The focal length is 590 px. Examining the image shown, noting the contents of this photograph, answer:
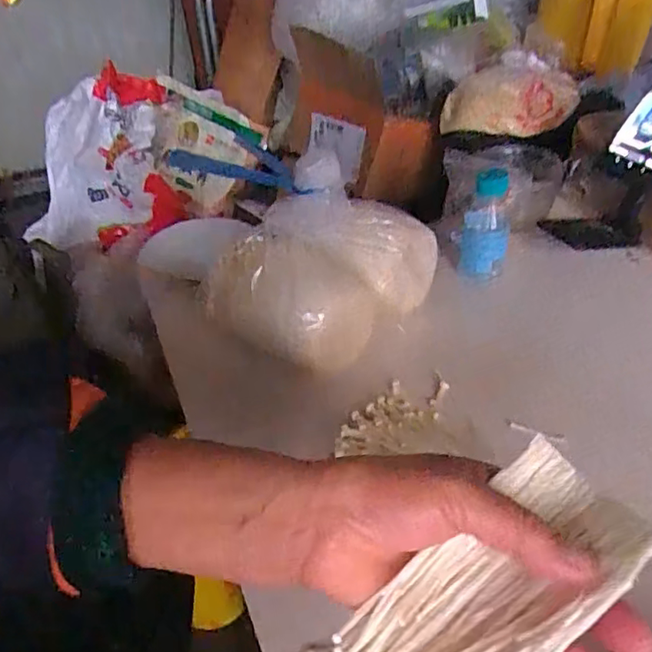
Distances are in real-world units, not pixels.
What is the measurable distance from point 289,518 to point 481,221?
1.336ft

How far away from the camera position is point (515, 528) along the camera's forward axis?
0.713 ft

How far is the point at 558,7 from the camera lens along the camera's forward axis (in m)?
0.805

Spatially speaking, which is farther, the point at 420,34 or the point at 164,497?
the point at 420,34

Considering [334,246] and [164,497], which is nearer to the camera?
[164,497]

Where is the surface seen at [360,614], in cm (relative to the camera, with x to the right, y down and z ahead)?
(1.4, 11.6, 23.5)

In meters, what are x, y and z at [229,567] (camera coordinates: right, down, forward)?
(-0.042, 0.104, 0.252)

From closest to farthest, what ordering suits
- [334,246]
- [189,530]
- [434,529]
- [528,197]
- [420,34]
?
1. [434,529]
2. [189,530]
3. [334,246]
4. [528,197]
5. [420,34]

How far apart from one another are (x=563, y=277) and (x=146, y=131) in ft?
2.098

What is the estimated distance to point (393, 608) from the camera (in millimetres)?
235

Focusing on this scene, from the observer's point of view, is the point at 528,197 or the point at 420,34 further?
the point at 420,34

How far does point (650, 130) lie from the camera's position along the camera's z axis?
56.9 centimetres

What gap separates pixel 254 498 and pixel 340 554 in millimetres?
42

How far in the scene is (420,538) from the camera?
0.230 metres

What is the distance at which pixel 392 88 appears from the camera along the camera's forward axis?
80.2 cm

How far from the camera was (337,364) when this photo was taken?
537mm

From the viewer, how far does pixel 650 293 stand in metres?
0.584

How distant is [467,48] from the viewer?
793 millimetres

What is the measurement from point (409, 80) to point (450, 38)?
0.228 feet

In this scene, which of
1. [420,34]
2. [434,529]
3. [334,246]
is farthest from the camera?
[420,34]

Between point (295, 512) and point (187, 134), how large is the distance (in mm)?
772

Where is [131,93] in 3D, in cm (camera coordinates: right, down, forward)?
(-29.5, -35.3, 91.6)

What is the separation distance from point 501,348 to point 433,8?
44.4 centimetres
